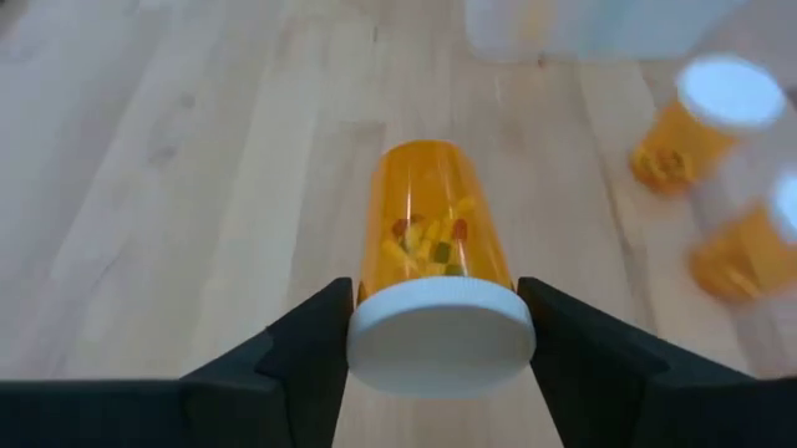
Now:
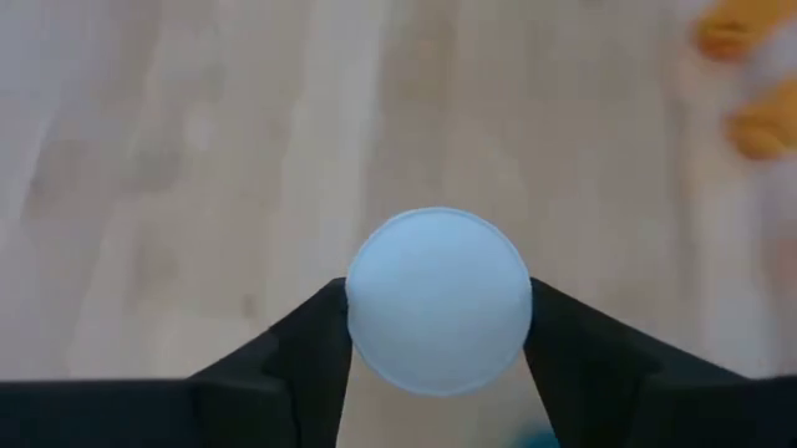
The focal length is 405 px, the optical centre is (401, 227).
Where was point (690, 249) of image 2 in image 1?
hidden
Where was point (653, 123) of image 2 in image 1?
[599, 272]
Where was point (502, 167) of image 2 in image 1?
hidden
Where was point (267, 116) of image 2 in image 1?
[172, 301]
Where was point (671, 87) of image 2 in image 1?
[613, 229]
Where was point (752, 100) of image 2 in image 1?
[705, 235]
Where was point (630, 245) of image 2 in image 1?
hidden
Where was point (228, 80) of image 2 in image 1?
[136, 263]
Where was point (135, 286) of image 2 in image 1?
out of view
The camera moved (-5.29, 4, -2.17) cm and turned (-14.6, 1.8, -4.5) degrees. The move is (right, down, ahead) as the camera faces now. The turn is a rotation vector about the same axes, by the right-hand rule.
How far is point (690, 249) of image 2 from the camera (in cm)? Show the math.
Same point in image 1: hidden, so can't triangulate
Depth ≈ 22.7 cm
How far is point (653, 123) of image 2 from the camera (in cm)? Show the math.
Same point in image 1: (599, 272)
Lens distortion: small
Without the rotation = (599, 272) rotated by (14.6, -1.8, 4.5) degrees = (583, 183)
Disparity in x = 583 - 653 = -70 px
Pixels from centre = 583 - 401 = 182 px
Depth = (focal length * move right - pixels from centre * move ahead) / disparity = (405 * (-5.29) - 182 * (-2.17)) / (-70) = (-2142.45 - (-394.94)) / (-70) = -1747.51 / (-70) = 25.0 cm
